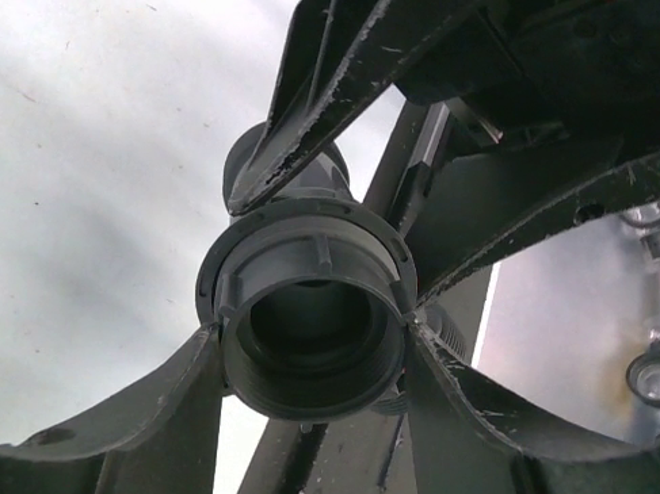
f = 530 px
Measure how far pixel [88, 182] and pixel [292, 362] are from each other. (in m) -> About 0.203 meters
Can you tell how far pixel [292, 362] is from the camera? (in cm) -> About 16.4 centimeters
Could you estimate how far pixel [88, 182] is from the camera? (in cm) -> About 30.4 centimeters
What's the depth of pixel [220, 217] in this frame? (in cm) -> About 35.2 centimeters
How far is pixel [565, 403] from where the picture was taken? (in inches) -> About 21.3 inches
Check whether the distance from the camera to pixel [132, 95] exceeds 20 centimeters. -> Yep
